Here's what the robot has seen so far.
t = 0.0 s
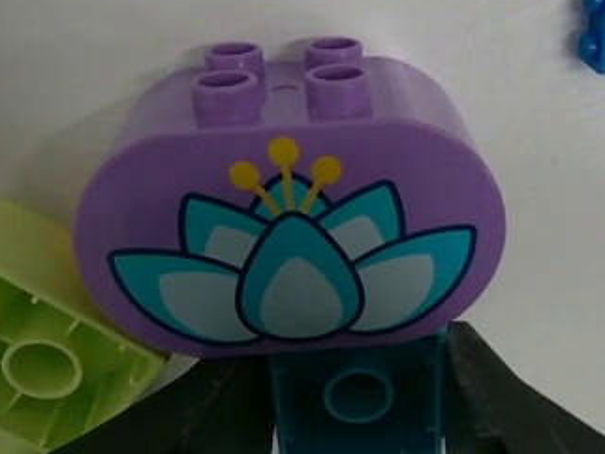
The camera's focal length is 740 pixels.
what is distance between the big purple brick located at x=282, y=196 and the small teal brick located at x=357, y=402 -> 46 mm
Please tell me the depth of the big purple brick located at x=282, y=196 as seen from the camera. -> 102 mm
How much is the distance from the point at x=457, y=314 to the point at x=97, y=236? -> 54 mm
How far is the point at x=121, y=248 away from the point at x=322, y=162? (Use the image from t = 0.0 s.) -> 31 mm
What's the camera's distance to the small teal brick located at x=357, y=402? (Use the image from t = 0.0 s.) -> 128 mm
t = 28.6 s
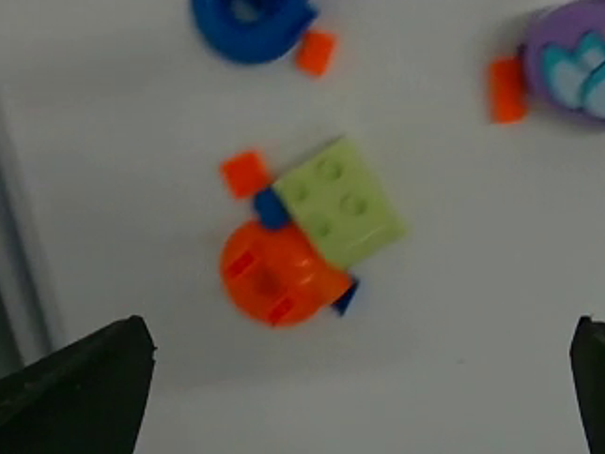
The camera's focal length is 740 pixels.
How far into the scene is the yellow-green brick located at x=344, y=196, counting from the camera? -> 278 mm
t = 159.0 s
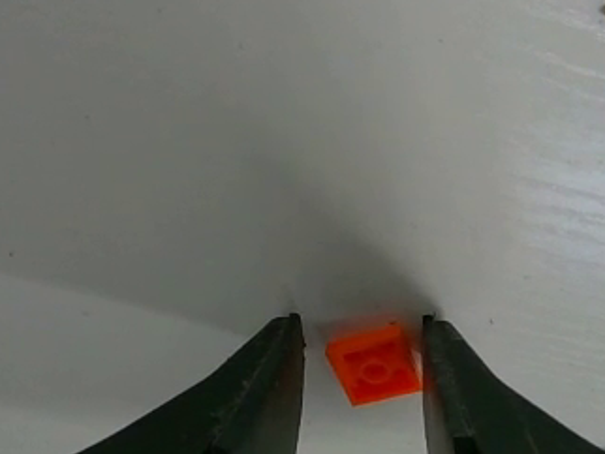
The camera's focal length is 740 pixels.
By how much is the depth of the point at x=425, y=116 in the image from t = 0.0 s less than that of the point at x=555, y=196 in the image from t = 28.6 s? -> 183 mm
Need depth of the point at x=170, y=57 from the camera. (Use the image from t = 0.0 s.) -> 126 mm
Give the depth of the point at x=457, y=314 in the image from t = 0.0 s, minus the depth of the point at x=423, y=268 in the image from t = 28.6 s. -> -190 mm
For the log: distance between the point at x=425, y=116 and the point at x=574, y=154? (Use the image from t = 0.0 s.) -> 47 mm
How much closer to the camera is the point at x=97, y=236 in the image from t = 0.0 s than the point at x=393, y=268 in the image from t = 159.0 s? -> 33 mm
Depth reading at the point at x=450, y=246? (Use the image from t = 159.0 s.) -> 135 mm
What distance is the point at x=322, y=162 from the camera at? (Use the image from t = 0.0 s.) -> 100 mm
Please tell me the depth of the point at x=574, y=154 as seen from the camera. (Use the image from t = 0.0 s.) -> 133 mm
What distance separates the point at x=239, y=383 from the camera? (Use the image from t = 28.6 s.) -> 329 mm
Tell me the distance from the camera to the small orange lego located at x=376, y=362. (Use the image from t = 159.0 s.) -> 146 mm
